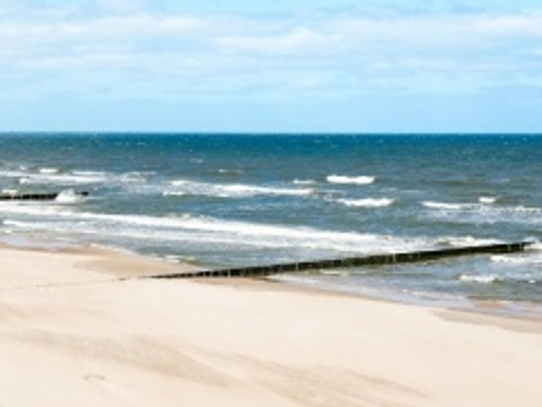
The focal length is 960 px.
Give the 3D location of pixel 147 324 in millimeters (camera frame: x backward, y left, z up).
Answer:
(-26830, 3468, -3407)

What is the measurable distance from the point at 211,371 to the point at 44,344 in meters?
4.30

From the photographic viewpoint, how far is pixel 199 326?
1066 inches

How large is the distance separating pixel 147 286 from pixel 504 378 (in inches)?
556

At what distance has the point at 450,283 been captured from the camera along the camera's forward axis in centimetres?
3786

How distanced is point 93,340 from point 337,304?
32.4 ft

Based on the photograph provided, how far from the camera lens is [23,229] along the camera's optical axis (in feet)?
171

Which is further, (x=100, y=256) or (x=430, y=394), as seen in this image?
(x=100, y=256)

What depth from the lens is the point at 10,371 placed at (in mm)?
17734

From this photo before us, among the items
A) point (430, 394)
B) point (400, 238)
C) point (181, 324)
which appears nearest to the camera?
point (430, 394)

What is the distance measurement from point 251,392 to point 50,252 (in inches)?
940

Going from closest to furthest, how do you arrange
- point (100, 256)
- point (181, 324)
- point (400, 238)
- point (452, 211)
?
1. point (181, 324)
2. point (100, 256)
3. point (400, 238)
4. point (452, 211)

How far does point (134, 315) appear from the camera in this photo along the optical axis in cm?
2806

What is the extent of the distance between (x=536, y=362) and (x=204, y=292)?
38.8 ft

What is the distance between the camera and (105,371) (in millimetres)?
20100

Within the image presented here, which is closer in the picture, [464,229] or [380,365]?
[380,365]

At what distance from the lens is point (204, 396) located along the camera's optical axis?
1887 centimetres

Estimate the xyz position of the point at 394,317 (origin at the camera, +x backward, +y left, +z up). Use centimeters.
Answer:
(-2956, -367, -345)

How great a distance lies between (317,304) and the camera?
31204 mm

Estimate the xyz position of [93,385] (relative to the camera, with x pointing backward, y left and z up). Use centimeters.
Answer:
(-1749, 327, -336)

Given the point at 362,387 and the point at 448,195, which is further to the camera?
the point at 448,195

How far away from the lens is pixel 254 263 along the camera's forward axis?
40630 millimetres

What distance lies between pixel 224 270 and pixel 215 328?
34.3 feet
